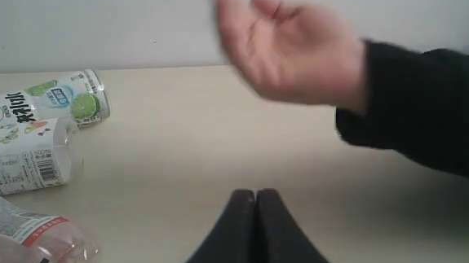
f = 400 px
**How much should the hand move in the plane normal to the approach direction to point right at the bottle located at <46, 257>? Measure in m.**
0.149 meters to the left; 0.131 meters down

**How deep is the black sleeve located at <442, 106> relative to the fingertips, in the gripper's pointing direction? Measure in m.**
approximately 0.161 meters

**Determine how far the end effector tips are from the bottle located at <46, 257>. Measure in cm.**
approximately 24.2 centimeters

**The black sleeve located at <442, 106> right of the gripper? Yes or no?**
yes

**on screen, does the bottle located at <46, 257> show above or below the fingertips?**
below

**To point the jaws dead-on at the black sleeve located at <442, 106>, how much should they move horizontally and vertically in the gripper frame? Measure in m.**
0.131 meters to the right; 0.023 meters down

